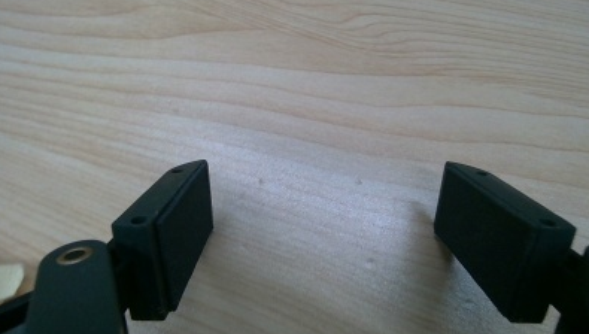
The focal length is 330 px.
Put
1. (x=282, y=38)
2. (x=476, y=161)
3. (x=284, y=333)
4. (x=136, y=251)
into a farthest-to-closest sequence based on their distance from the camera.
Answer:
(x=282, y=38), (x=476, y=161), (x=284, y=333), (x=136, y=251)

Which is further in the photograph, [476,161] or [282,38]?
[282,38]

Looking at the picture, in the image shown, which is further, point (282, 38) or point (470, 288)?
point (282, 38)

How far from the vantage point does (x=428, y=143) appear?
0.387ft

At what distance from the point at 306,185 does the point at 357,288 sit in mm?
36

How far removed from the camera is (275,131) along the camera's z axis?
0.396 ft

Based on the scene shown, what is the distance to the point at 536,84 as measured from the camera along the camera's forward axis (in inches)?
5.18

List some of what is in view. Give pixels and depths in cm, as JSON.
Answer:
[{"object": "pale yellow scrap", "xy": [2, 281], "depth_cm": 9.5}]

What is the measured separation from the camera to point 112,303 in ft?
0.157

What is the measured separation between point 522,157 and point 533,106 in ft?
0.085

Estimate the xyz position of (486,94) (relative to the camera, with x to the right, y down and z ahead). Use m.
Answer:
(0.077, -0.029, 0.129)

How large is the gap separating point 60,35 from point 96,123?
0.057m

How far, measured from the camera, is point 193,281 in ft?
0.313

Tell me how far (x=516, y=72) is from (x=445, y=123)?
45mm

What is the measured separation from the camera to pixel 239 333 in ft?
0.290

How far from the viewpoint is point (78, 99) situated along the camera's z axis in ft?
0.423

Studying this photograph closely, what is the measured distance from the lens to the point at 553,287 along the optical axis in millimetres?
61

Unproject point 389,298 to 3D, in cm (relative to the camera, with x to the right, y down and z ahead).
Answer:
(2.8, 3.8, 9.2)
